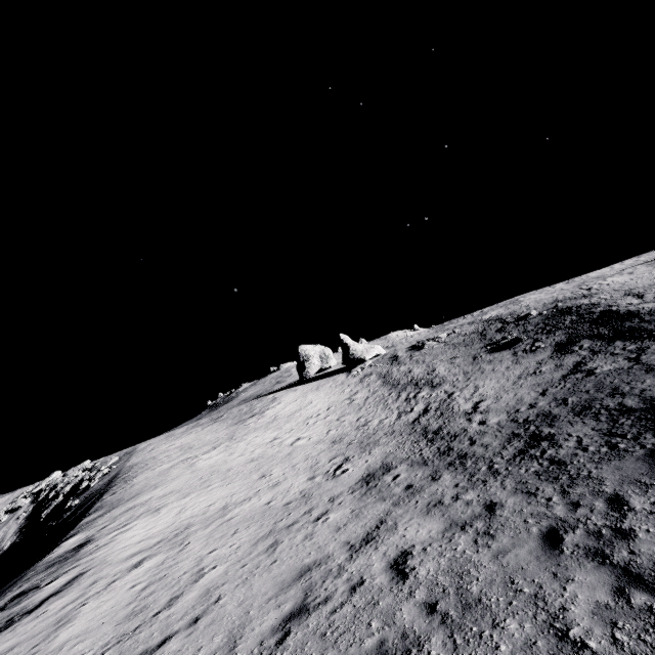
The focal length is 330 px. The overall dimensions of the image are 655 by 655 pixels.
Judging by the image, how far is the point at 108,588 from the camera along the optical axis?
11.1 m

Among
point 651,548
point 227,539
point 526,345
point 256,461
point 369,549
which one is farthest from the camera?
point 526,345

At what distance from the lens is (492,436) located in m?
15.0

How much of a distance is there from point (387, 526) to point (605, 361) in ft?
56.4

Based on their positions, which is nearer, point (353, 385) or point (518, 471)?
point (518, 471)

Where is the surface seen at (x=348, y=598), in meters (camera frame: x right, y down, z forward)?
(0.43, 5.60, 6.78)

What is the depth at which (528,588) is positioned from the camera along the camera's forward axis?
5316 millimetres

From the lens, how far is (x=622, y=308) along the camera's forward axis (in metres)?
27.1

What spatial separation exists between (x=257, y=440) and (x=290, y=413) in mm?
7438

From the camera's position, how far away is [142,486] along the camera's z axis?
25.4m

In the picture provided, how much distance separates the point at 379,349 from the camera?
52.9 meters

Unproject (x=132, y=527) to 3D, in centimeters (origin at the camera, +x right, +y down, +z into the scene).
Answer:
(-1021, 1048, 1716)

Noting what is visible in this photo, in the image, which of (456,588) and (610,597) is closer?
(610,597)

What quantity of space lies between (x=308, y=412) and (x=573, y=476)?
3022 centimetres

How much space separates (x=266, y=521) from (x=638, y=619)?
12.2 m

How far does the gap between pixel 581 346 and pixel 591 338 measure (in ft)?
4.74

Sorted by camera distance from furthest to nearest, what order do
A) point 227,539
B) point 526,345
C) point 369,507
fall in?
point 526,345 > point 227,539 > point 369,507

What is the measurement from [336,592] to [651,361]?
1778 centimetres

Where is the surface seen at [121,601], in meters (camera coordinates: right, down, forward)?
(-6.32, 8.39, 10.04)

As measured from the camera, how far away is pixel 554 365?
22438 mm

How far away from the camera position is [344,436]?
85.5 feet

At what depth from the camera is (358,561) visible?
26.8 feet

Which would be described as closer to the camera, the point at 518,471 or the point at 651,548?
the point at 651,548
